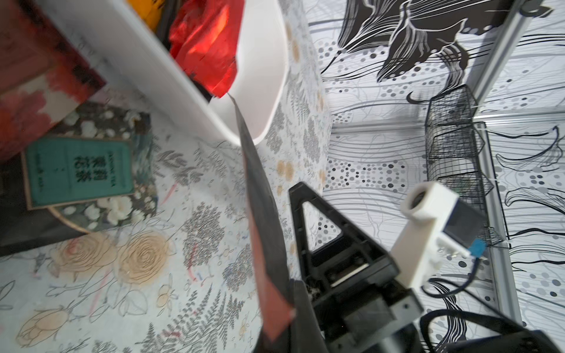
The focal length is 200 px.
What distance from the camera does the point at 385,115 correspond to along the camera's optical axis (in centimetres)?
69.8

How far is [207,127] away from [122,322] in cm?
15.3

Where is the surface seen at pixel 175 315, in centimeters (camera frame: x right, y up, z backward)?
(-10.6, -12.4, -19.2)

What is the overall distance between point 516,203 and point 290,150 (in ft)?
2.09

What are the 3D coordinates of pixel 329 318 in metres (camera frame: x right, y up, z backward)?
(0.029, -0.089, -0.134)

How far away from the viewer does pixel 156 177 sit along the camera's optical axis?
0.552ft

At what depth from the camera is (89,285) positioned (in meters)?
0.13

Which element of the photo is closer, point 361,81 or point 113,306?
point 113,306

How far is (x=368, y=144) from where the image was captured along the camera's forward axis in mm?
745

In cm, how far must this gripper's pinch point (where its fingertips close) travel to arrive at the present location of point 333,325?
6.1

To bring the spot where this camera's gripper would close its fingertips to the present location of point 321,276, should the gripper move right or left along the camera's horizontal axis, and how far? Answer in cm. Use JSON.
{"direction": "right", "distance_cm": 2.5}

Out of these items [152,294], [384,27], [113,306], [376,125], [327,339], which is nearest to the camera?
[327,339]

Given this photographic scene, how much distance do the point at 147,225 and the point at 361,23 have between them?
0.57 m

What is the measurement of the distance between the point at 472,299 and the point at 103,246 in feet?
2.52

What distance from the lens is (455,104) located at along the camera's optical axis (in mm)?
587

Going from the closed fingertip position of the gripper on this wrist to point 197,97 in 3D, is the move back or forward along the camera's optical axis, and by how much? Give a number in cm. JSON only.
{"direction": "forward", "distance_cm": 3.0}

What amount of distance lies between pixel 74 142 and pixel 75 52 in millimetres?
51

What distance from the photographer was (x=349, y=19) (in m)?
0.47

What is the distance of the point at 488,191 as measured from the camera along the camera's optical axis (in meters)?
0.54

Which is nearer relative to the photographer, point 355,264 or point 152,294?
point 355,264

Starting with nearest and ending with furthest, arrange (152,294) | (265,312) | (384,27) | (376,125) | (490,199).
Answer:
1. (265,312)
2. (152,294)
3. (384,27)
4. (490,199)
5. (376,125)

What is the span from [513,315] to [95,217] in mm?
792

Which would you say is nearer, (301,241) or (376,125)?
(301,241)

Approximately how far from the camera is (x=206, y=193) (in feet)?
0.72

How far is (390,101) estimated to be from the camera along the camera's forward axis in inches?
25.55

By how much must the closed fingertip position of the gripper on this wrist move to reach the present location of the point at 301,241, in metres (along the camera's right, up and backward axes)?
(0.012, 0.005, -0.056)

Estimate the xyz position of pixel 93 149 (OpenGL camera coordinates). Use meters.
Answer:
(-0.124, 0.017, -0.128)
